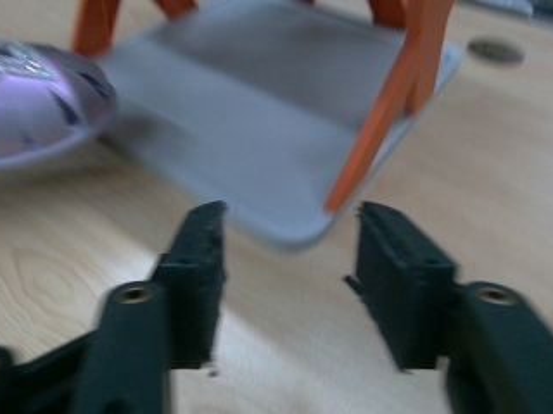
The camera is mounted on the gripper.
<question>what depth is the spot at pixel (394, 100) at
(Unit: inches) Roughly is fine. Number only.</question>
<answer>7</answer>
<question>please estimate depth for the spot at pixel (329, 119)
(Unit: inches) Roughly is fine. Number only.</question>
<answer>10</answer>
<question>Check: the spot at pixel (9, 78) nearer than 4 inches to camera? Write 1 for yes and 0 for no.</question>
<answer>0</answer>
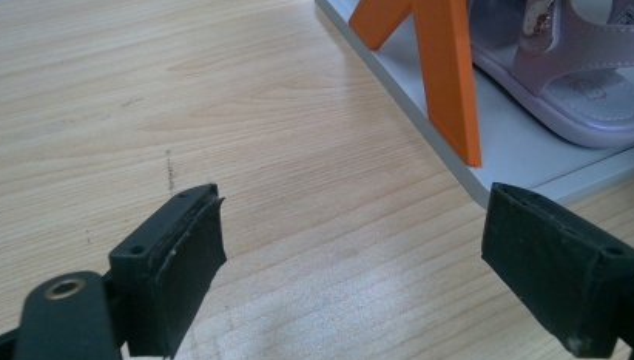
<question>what depth is the spot at pixel (317, 57) at
(Unit: inches) Roughly is fine. Number only.</question>
<answer>10</answer>
<question>please estimate depth for the spot at pixel (363, 241)
(Unit: inches) Roughly is fine. Number only.</question>
<answer>6</answer>
<question>Check: the spot at pixel (537, 181) nearer than 2.7 inches to camera? Write 1 for yes and 0 for no.</question>
<answer>0</answer>
